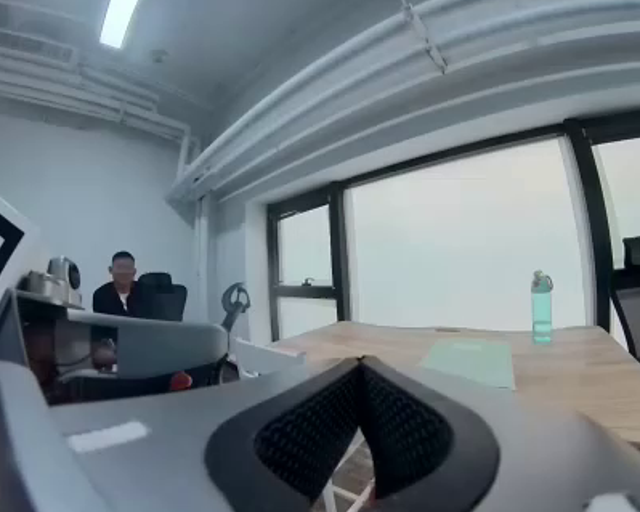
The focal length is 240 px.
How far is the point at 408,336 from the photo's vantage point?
106.0 centimetres

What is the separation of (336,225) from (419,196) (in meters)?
0.686

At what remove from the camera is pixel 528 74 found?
709 mm

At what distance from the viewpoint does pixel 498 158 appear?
1.116 m

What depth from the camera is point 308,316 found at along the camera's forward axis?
219.0 cm

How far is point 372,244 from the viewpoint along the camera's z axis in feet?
5.769

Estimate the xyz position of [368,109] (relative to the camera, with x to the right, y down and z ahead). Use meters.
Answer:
(0.273, -0.895, 1.299)

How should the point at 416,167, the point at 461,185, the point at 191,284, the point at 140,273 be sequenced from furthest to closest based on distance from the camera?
the point at 191,284, the point at 140,273, the point at 416,167, the point at 461,185

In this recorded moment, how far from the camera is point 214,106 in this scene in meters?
2.691

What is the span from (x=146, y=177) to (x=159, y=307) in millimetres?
1575

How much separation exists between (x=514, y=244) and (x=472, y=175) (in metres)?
0.493

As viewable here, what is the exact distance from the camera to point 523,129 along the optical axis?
36.99 inches

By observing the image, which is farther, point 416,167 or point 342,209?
point 342,209

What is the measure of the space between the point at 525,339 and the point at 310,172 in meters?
1.652

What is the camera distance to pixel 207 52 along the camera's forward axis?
1853 mm

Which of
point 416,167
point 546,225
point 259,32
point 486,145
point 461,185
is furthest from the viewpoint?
point 259,32

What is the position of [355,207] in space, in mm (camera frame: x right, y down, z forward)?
(277, -384, 1873)

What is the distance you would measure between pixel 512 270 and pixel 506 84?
101.0cm

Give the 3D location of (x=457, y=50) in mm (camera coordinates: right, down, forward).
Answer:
(568, -897, 722)

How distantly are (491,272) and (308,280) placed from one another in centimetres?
149.7

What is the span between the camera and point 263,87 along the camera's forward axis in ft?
6.786

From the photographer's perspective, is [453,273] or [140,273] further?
[140,273]

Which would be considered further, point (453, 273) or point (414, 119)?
point (453, 273)
